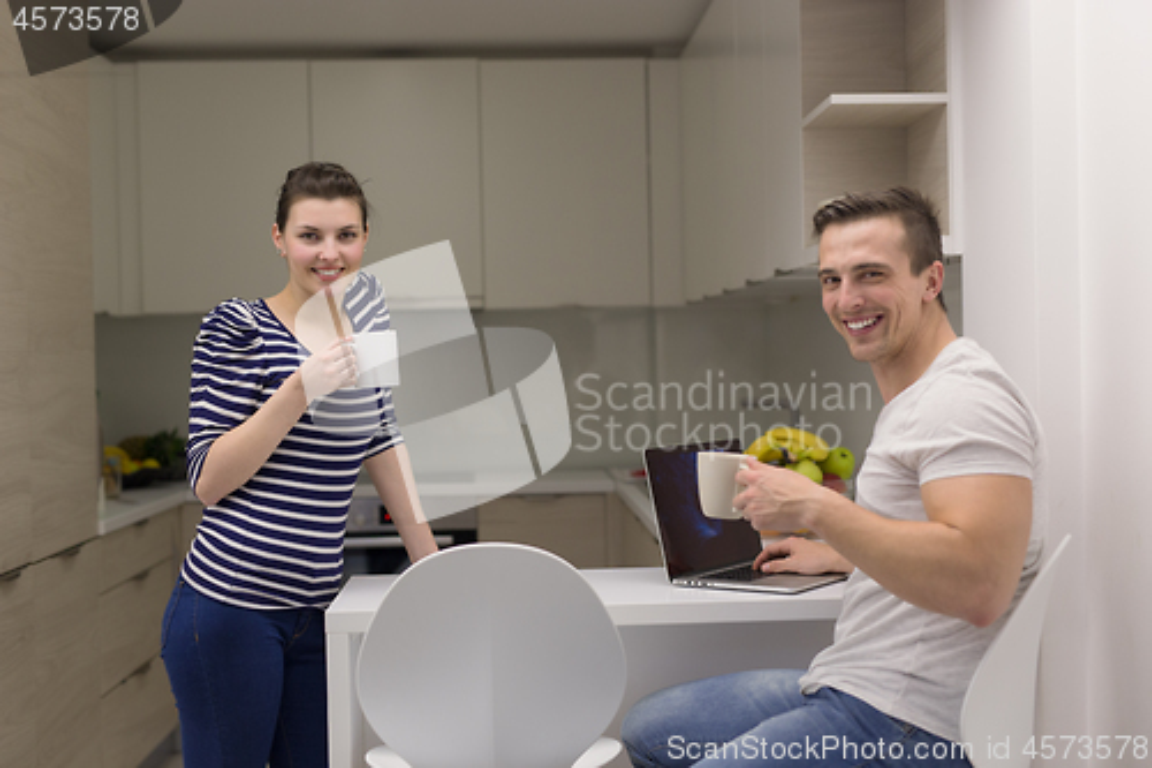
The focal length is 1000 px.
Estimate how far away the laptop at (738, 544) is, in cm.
154.3
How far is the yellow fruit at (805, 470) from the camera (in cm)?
195.5
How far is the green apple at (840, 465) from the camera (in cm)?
202.5
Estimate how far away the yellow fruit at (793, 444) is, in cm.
201.0
